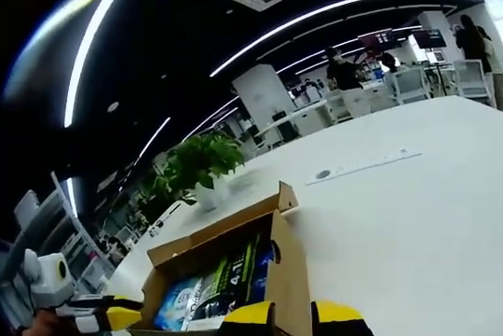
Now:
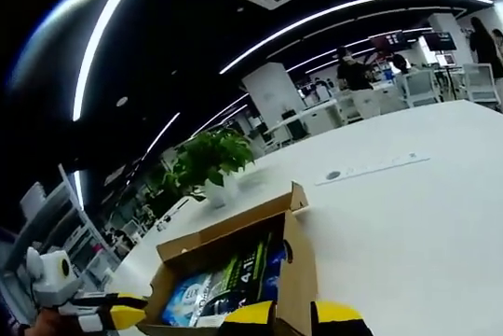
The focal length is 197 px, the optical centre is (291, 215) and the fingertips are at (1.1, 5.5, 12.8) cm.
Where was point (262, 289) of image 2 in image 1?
[250, 292]
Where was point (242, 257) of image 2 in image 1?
[231, 259]
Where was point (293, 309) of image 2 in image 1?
[285, 310]
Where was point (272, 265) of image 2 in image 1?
[260, 266]
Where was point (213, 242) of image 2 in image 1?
[202, 245]
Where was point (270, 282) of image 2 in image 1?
[259, 283]
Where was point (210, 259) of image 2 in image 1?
[200, 262]
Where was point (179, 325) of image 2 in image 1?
[171, 330]
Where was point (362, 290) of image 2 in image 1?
[355, 289]
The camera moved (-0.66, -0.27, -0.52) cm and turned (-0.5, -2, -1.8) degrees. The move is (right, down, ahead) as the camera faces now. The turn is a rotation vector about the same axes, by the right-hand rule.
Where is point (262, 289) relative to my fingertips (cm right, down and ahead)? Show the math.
In image 1: (250, 292)
Lens distortion: small
With the camera's turn undone = (250, 292) rotated by (0.5, 2, 1.8) degrees = (255, 288)
Disparity in x = 255 − 262 = -7 px, too small to triangulate
Depth ≈ 20.3 cm
Right of the camera ≈ -3.2 cm
Down from the camera ≈ 8.1 cm
From the fingertips = (right, down, depth) − fingertips = (-3.2, 8.1, 20.3) − (1.1, 5.5, 12.8) = (-4.3, 2.6, 7.5) cm
Between the fingers? no
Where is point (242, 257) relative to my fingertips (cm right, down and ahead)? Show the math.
In image 1: (231, 259)
Lens distortion: small
With the camera's turn undone = (231, 259) rotated by (0.5, 2, 1.8) degrees = (237, 255)
Disparity in x = 237 − 242 = -5 px, too small to triangulate
Depth ≈ 27.6 cm
Right of the camera ≈ -7.1 cm
Down from the camera ≈ 6.0 cm
From the fingertips = (right, down, depth) − fingertips = (-7.1, 6.0, 27.6) − (1.1, 5.5, 12.8) = (-8.2, 0.5, 14.8) cm
Between the fingers? no
